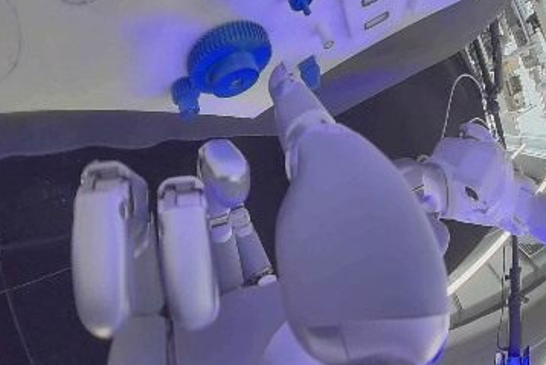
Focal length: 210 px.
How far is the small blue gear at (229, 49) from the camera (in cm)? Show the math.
Physical span: about 4.7 cm
Endpoints: (229, 23), (229, 96)
Span in pixels = 96 - 23 = 73 px
Distance from the camera = focal length * physical span / span in pixels = 210 * 4.7 / 73 = 13.5 cm
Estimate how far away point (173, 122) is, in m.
0.206
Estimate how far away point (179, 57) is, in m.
0.119
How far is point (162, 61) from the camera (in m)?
0.114
